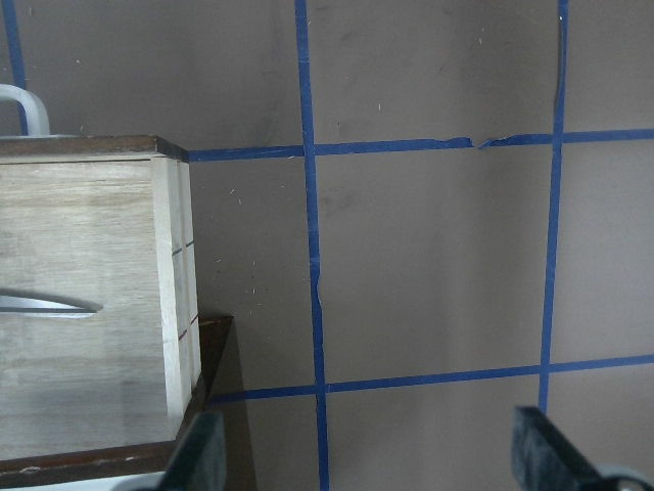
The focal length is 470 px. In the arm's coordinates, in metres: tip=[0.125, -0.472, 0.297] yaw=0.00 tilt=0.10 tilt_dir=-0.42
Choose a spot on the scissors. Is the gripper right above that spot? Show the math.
Scissors: pixel (16, 304)
Where the gripper would land: (316, 262)
Error right in the picture ≈ -0.209 m
Error up in the picture ≈ 0.003 m
Picture right, in the arm's axes = (cos(yaw), sin(yaw)) = (cos(0.00), sin(0.00)) = (1.000, 0.000)
Picture up, in the arm's axes = (-sin(yaw), cos(yaw)) = (0.000, 1.000)
Move = error right * picture right + error up * picture up = -0.209 * (1.000, 0.000) + 0.003 * (0.000, 1.000) = (-0.209, 0.003) m
Goal = tip + move = (0.125, -0.472) + (-0.209, 0.003) = (-0.084, -0.469) m
Distance to move = sqrt((-0.209)^2 + 0.003^2) = 0.209 m
Lined up (within 0.02 m)? 0.209 >= 0.02, so no
